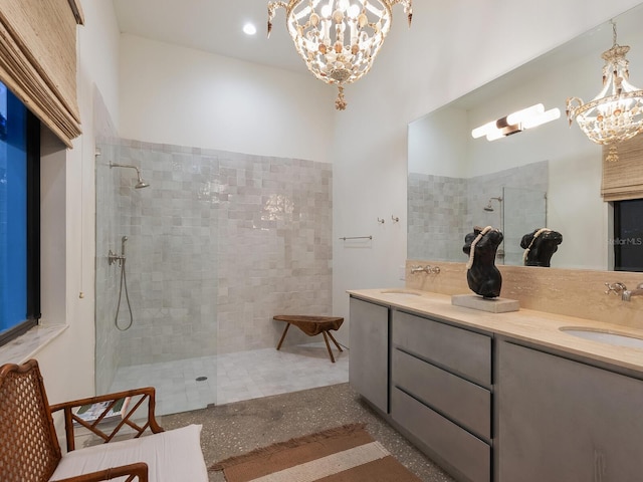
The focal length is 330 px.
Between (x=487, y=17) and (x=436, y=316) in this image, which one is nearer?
(x=436, y=316)

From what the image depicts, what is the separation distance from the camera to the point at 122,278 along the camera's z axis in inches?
112

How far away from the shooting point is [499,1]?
2104mm

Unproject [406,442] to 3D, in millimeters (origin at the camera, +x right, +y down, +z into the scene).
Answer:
(522, 1239, 2059)

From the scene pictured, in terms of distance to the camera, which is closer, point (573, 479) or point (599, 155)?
point (573, 479)

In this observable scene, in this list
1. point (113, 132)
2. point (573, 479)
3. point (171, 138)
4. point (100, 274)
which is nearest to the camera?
point (573, 479)

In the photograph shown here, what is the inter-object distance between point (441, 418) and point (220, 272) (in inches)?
107

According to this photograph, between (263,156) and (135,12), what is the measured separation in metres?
1.73

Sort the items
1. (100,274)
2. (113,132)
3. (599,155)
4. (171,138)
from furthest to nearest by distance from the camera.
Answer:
1. (171,138)
2. (113,132)
3. (100,274)
4. (599,155)

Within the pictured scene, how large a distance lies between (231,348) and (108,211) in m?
1.91

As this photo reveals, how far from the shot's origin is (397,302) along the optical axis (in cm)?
213

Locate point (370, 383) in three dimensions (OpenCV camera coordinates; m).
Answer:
(0.34, 1.00, 2.35)

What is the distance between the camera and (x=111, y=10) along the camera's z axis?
2869mm

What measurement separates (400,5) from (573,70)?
5.73ft

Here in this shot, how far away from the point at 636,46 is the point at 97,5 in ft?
10.5

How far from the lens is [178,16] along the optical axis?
10.2 ft

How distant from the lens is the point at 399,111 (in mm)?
3047

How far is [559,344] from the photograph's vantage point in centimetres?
122

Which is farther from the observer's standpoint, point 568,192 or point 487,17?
point 487,17

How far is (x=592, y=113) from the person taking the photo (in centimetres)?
165

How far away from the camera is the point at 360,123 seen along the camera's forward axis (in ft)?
12.1

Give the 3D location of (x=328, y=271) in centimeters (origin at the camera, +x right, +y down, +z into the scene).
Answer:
(8, 39, 424)

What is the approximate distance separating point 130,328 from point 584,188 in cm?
329
